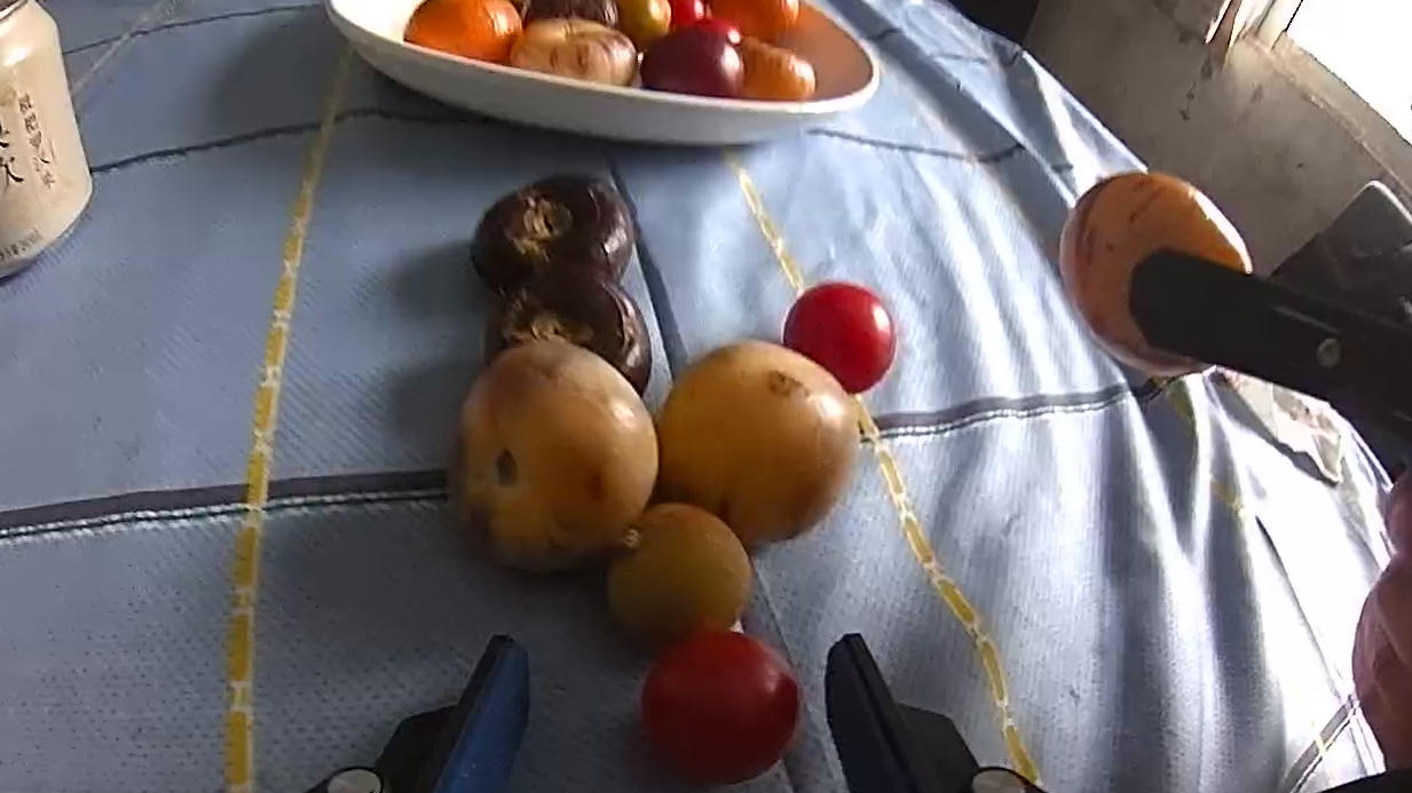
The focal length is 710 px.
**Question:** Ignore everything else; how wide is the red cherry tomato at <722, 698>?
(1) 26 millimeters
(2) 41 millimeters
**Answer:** 1

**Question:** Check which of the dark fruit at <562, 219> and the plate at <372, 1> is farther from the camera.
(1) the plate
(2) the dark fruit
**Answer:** 1

